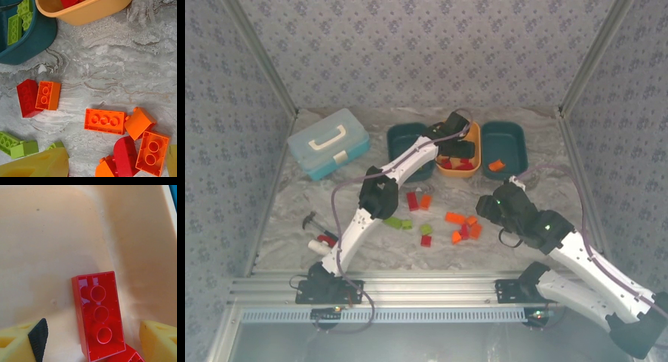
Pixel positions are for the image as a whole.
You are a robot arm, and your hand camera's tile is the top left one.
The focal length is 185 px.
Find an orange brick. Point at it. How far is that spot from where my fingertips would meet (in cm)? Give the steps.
Where the fingertips would meet: pixel (117, 154), depth ~ 9.3 cm
Orange brick: pixel (48, 95), depth ~ 31.6 cm
Ahead = object depth - fingertip depth = 31.6 - 9.3 = 22.3 cm
Right of the fingertips ~ -11.5 cm
Down from the fingertips ~ -1.8 cm
Total distance = sqrt(ahead**2 + right**2 + down**2) = sqrt(22.3**2 + (-11.5)**2 + (-1.8)**2) = 25.2 cm
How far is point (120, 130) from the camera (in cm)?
25.8
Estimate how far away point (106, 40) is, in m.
0.302
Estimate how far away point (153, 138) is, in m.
0.232
